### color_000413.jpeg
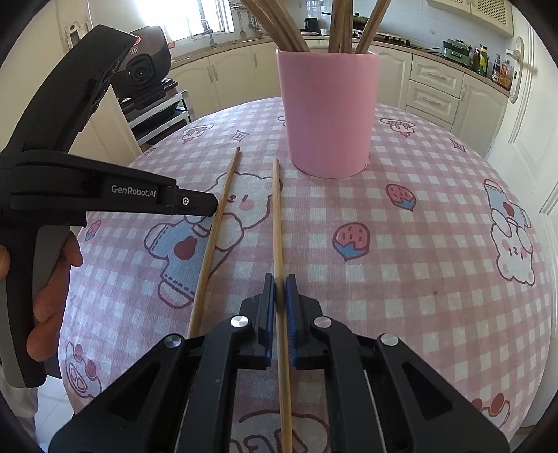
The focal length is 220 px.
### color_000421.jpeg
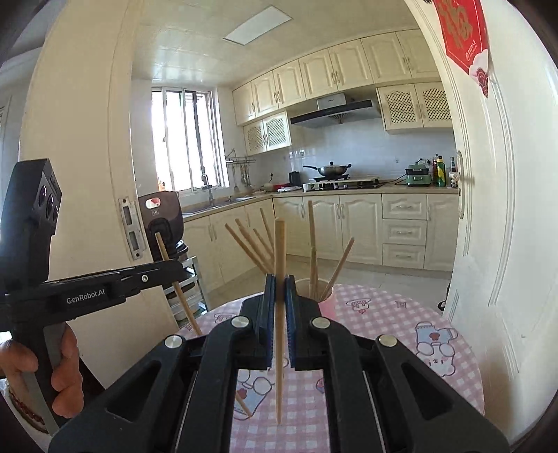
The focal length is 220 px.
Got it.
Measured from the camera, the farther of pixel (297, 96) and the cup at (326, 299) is pixel (297, 96).
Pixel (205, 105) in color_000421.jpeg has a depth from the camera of 2338 millimetres.
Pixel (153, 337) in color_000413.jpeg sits 109 millimetres from the camera.
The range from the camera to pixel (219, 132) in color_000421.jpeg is 2425 millimetres.
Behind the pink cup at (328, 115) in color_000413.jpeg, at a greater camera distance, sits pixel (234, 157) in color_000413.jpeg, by 78 millimetres.
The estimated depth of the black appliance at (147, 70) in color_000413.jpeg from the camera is 506 millimetres.
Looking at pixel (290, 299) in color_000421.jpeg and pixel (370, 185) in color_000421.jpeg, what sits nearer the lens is pixel (290, 299) in color_000421.jpeg.
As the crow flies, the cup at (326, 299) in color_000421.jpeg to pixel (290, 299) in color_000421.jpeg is 209 millimetres.
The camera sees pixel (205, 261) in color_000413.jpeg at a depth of 138 millimetres.
